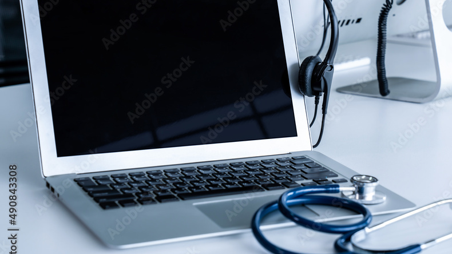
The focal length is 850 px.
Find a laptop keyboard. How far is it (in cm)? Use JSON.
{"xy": [204, 181], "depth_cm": 83.2}
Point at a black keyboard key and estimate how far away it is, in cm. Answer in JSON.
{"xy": [220, 193], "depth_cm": 80.8}
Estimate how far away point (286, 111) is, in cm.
95.2
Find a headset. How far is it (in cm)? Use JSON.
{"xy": [316, 66], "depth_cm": 95.2}
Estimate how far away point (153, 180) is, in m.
0.827
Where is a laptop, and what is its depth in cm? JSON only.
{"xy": [170, 105], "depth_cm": 89.8}
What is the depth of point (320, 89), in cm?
94.9
